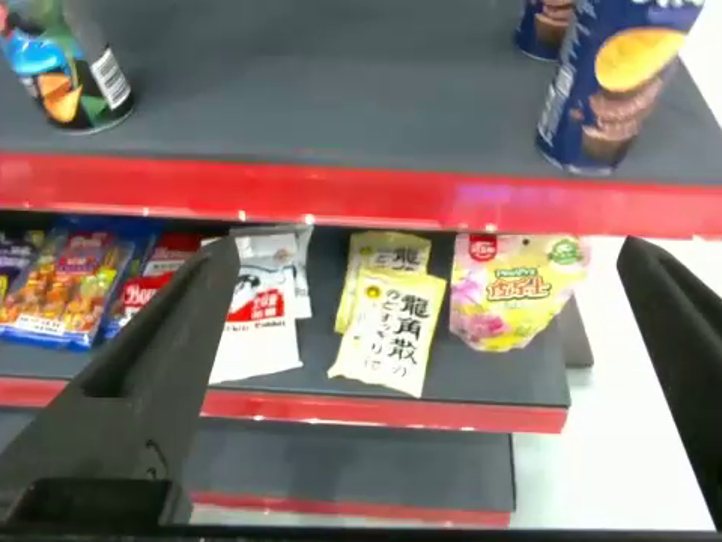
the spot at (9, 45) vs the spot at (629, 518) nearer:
the spot at (9, 45)
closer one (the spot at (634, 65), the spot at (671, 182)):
the spot at (634, 65)
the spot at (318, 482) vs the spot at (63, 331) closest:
the spot at (63, 331)
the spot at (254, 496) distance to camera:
1.004 m
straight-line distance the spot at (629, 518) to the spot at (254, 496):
0.796 m
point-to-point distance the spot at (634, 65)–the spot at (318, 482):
0.950 m
